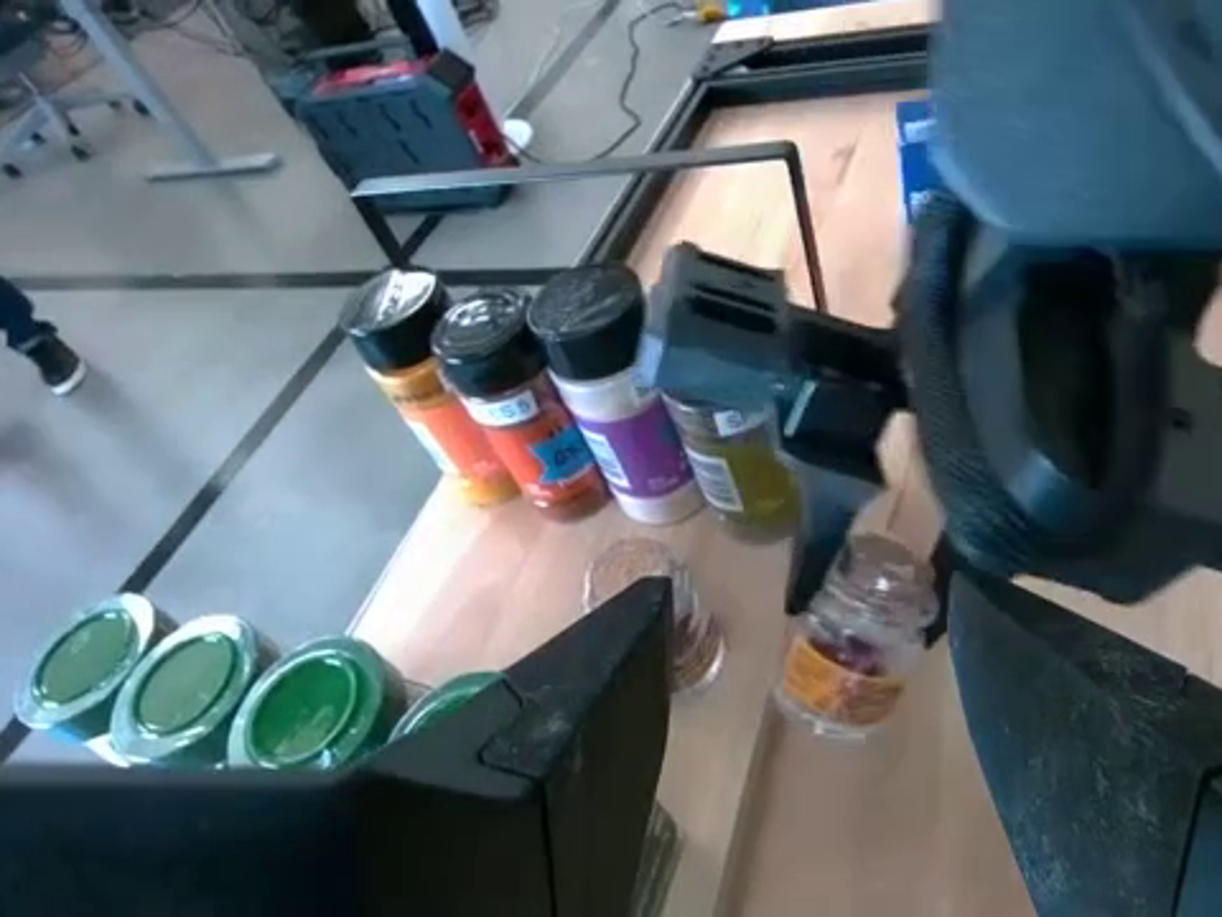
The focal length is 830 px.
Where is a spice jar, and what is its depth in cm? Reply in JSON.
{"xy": [856, 650], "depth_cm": 24.3}
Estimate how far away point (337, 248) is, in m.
2.46
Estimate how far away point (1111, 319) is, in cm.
15.7
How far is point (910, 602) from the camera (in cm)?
24.5
